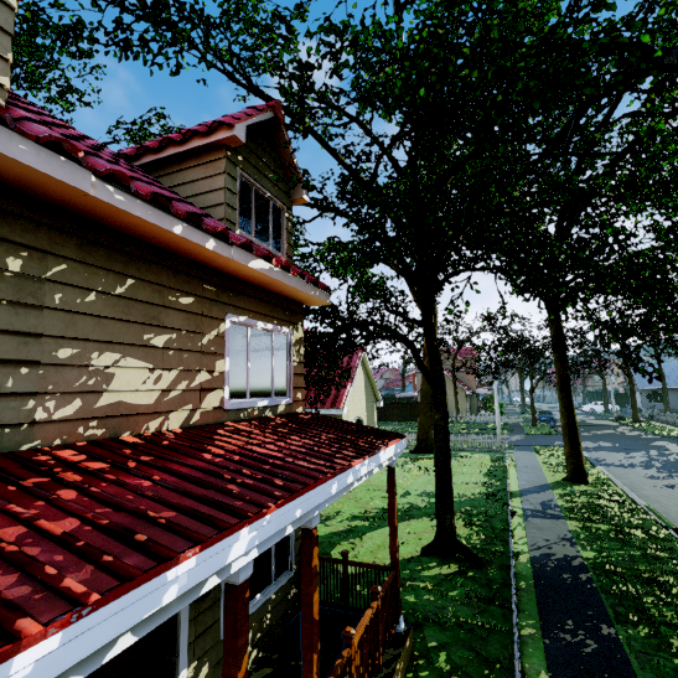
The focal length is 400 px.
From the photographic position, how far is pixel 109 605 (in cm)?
177

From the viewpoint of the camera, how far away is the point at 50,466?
3066mm

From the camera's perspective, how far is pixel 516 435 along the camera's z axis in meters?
35.2

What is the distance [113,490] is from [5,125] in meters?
3.98

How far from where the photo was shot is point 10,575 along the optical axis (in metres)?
1.81

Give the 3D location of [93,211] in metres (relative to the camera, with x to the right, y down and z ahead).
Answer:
(-2.36, -1.23, 3.77)

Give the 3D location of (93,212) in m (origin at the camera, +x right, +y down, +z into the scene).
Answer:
(-2.38, -1.23, 3.80)

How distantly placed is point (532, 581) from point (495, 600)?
1.43 meters

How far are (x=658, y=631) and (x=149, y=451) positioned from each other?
936 centimetres

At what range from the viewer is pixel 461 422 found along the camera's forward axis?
4513cm

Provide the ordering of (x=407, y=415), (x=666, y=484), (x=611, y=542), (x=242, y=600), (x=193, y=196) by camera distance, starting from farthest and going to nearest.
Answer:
(x=407, y=415), (x=666, y=484), (x=611, y=542), (x=193, y=196), (x=242, y=600)

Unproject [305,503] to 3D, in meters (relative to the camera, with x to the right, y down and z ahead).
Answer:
(-0.30, 1.44, 3.50)

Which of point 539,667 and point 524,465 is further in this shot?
point 524,465

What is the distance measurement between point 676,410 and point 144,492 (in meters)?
68.8

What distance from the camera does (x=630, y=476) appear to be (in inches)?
762

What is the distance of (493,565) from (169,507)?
976cm

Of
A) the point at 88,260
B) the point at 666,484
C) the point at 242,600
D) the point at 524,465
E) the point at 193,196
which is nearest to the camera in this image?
the point at 242,600

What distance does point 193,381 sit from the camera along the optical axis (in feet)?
16.9

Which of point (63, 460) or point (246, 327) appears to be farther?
point (246, 327)

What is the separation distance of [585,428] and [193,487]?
1775 inches

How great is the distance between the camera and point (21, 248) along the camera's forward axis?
11.0 ft

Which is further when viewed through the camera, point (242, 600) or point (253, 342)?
point (253, 342)

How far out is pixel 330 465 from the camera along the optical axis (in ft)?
14.3
